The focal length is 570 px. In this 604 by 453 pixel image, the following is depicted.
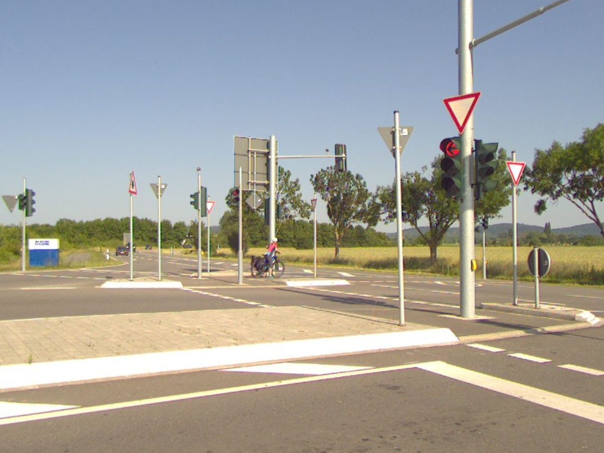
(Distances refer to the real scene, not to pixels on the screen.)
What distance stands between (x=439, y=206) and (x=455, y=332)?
38595 millimetres

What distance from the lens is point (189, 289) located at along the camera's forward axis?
49.8ft

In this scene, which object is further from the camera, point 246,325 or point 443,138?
point 443,138

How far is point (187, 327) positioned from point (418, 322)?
3.46m

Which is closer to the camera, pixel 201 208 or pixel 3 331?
pixel 3 331

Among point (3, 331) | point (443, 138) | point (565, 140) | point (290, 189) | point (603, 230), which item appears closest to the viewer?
point (3, 331)

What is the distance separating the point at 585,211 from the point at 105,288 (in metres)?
31.0

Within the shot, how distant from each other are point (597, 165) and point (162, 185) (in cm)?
2659

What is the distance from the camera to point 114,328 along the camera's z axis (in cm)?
753

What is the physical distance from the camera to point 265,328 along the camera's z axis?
783cm

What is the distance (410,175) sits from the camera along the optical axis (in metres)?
48.7

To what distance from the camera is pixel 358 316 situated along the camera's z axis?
9.37 metres

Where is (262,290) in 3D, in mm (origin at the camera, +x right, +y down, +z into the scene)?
(-1137, 1715, 15805)

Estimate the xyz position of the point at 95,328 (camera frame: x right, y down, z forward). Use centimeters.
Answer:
(-280, 133, 747)

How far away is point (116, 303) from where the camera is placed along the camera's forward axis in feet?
38.0

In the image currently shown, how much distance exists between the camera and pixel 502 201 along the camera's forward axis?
1698 inches

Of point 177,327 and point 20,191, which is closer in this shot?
point 177,327

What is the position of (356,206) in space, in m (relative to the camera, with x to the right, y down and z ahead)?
(5.19, -1.84, 55.32)

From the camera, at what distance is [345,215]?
193 feet

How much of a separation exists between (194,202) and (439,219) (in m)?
28.8

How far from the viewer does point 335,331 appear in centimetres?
772

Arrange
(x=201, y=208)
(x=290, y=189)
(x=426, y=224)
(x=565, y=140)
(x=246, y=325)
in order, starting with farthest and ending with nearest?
(x=290, y=189) → (x=426, y=224) → (x=565, y=140) → (x=201, y=208) → (x=246, y=325)

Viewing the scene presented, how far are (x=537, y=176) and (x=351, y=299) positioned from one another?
995 inches
